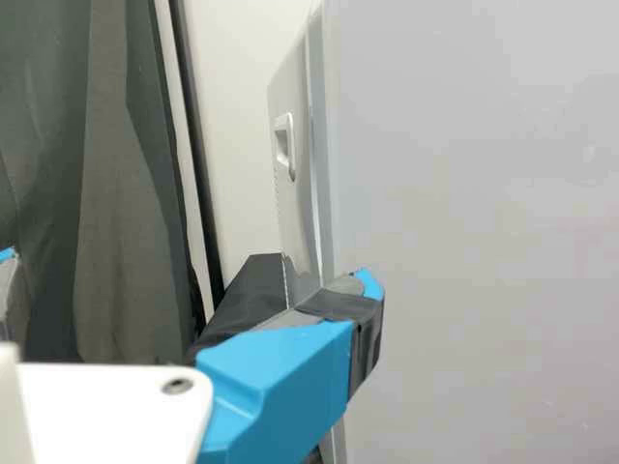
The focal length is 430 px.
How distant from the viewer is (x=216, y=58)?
0.571 meters

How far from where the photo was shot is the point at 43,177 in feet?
2.069

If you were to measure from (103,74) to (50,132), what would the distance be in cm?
12.3

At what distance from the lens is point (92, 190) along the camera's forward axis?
611 millimetres

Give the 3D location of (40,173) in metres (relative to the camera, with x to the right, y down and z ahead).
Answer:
(-0.384, -0.086, 0.630)

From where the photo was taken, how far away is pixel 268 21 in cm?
55.1

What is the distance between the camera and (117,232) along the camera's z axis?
2.006ft

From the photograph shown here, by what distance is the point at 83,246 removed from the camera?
0.640 metres

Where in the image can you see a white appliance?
[464,193]

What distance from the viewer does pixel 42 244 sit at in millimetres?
659

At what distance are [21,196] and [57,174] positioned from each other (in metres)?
0.078

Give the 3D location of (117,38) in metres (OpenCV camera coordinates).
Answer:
(-0.235, -0.243, 0.545)

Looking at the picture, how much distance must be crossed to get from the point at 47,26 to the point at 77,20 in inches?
1.92

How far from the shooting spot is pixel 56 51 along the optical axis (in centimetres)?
58.1
